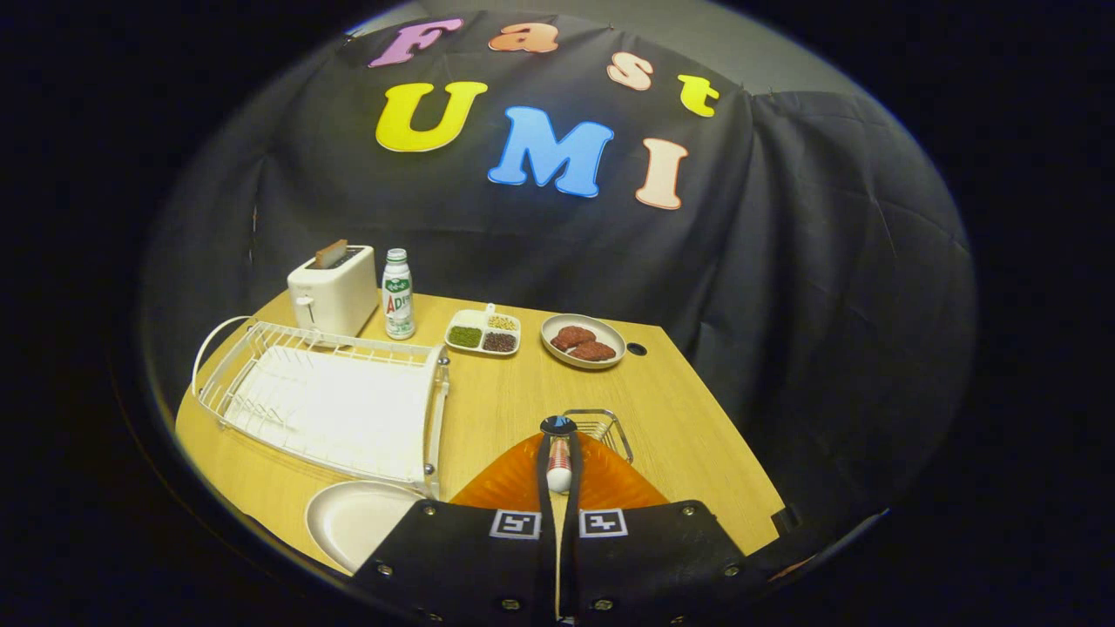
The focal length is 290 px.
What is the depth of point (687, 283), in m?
0.95
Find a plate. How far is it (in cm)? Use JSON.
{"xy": [559, 320], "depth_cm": 66.1}
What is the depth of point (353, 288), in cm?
41.2
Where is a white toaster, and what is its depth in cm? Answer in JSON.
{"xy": [334, 294], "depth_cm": 35.5}
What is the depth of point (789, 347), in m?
0.72
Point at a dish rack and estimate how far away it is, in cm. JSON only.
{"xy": [338, 403], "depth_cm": 30.8}
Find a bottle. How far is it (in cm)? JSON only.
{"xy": [396, 271], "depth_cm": 42.1}
